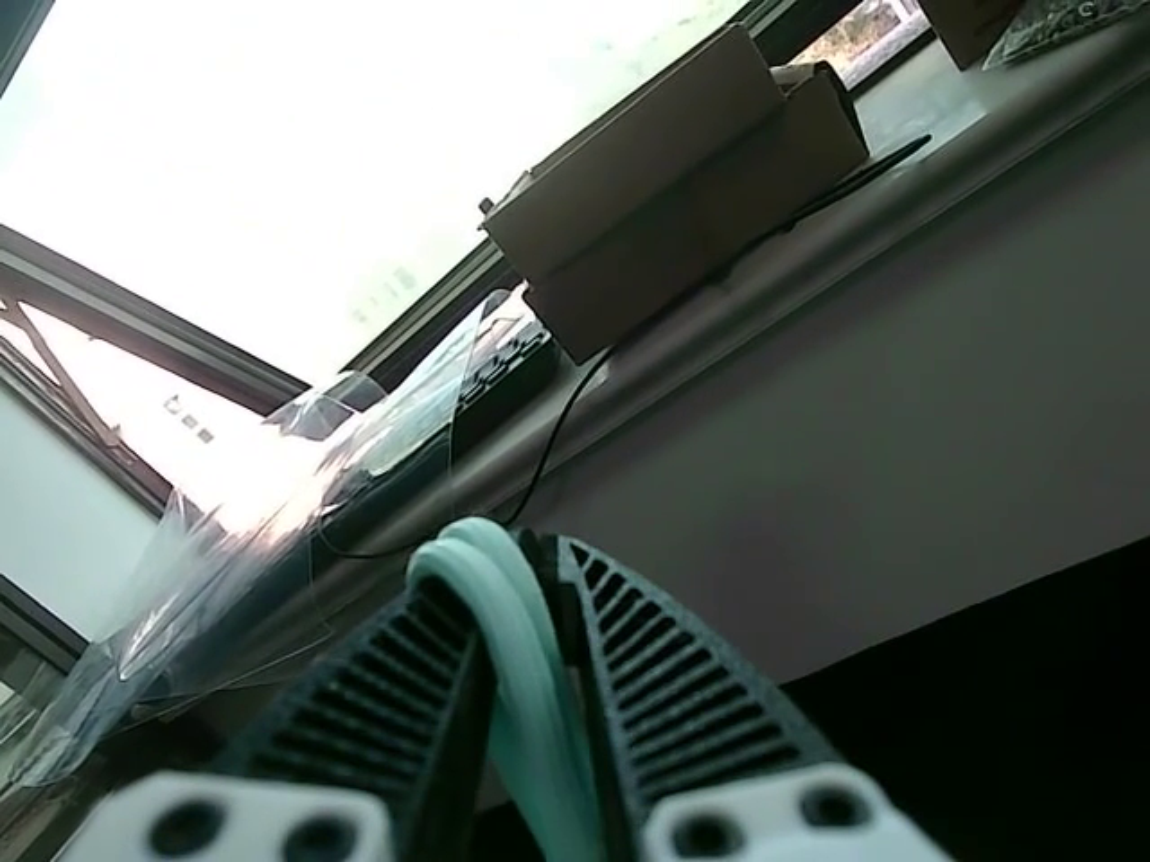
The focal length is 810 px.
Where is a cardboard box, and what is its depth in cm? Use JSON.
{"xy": [705, 162], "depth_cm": 37.9}
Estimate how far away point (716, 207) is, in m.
0.388
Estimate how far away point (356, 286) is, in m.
0.882
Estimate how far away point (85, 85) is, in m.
0.731
